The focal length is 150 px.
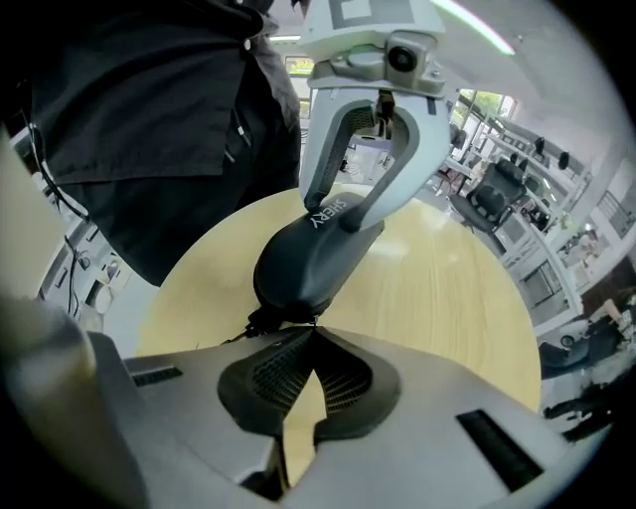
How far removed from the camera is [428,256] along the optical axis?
18.9cm

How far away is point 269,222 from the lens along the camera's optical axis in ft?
0.65

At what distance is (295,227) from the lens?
0.365ft

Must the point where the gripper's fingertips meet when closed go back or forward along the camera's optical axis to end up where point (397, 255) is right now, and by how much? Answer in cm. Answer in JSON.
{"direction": "forward", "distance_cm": 7.6}

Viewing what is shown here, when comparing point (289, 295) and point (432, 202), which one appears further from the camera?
point (432, 202)

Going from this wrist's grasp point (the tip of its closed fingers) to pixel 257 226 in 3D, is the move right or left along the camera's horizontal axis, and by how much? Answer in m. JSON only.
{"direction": "left", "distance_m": 0.071}

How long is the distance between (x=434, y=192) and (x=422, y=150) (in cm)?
332.9

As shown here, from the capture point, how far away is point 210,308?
4.57 inches

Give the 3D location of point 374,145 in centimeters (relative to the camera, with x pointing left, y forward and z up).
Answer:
(-59.0, 128.6, 110.3)

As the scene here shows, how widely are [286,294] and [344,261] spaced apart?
0.155ft

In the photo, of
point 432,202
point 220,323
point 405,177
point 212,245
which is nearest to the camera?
point 405,177

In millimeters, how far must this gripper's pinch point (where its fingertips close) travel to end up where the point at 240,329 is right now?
57

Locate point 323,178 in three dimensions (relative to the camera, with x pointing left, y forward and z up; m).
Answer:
(-0.006, 0.111, 0.059)

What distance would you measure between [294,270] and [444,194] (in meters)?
3.70

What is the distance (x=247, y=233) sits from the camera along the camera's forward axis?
180mm

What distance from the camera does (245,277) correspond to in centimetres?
14.1

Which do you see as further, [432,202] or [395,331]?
[432,202]

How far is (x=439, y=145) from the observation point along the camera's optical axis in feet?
0.22

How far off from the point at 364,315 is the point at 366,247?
6.3 cm

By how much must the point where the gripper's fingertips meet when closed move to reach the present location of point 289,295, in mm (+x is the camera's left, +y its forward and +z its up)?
(10, -16, 27)

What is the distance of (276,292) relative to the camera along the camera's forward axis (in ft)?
0.30

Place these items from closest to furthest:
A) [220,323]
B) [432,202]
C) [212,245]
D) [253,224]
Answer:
[220,323]
[212,245]
[253,224]
[432,202]

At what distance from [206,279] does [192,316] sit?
0.130 feet

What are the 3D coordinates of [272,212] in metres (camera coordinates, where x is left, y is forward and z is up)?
(0.065, 0.213, 0.061)

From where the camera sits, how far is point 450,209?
197.2 cm

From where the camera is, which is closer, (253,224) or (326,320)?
(326,320)

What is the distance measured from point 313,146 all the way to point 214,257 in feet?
0.50
